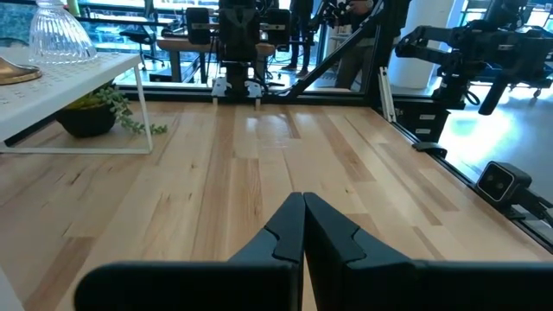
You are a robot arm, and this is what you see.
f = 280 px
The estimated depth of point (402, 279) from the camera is 4 centimetres.
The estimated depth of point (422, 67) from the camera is 365 centimetres.
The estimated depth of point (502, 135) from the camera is 284 centimetres.
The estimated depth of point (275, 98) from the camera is 74 centimetres.
